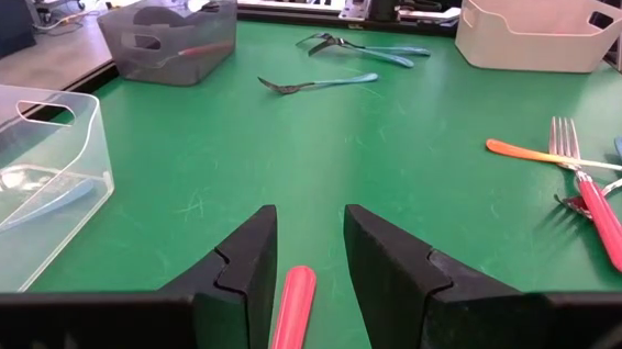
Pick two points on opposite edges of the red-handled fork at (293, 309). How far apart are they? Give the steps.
Physical size: about 1.9 cm
Opposite edges: (280, 307), (310, 313)
Size in pixels = sqrt((310 - 280)^2 + (313 - 307)^2) = 31 px
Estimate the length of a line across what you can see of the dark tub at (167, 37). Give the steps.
Physical size: about 20.0 cm
Opposite edges: (104, 38), (235, 38)
Size in pixels = 235 - 104 = 131 px
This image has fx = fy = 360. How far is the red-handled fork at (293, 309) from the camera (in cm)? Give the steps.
Depth = focal length * physical size / size in pixels = 360 * 1.9 / 31 = 22.1 cm
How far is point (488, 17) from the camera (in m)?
0.501
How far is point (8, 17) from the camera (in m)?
2.745
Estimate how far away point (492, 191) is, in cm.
31.4
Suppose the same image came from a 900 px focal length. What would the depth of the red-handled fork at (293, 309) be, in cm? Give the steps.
Depth = focal length * physical size / size in pixels = 900 * 1.9 / 31 = 55.2 cm
